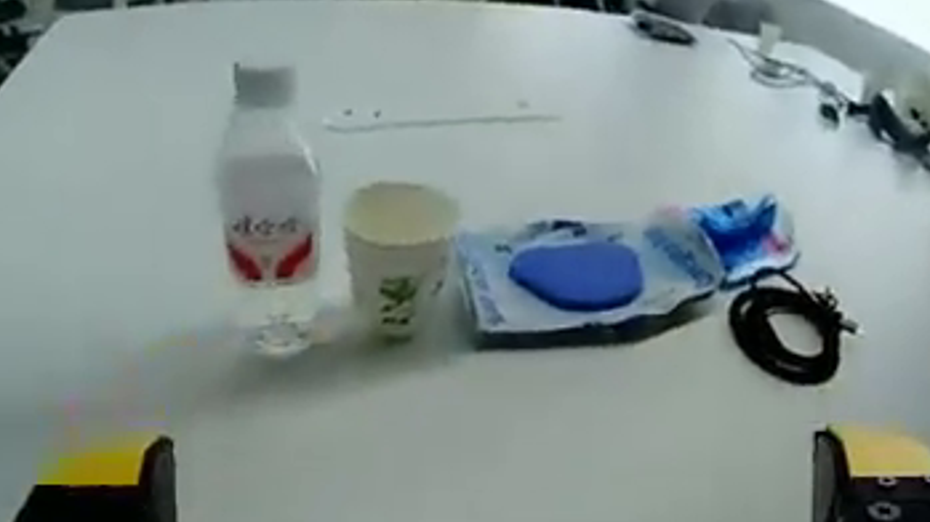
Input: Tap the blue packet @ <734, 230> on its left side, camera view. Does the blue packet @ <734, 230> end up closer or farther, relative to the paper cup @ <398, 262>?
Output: farther
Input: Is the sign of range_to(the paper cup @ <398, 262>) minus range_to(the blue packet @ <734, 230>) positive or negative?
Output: negative
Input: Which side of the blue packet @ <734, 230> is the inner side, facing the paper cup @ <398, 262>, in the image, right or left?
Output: left
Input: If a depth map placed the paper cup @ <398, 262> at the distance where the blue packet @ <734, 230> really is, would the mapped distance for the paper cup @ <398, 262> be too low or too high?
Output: too high
